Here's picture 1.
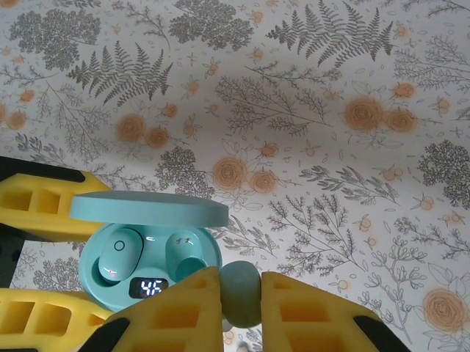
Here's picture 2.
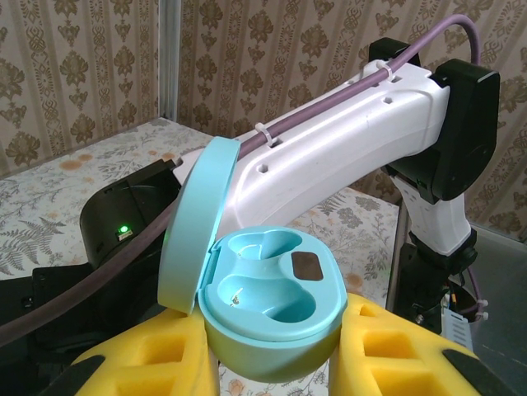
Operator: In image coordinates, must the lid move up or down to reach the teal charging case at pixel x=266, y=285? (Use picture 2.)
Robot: Down
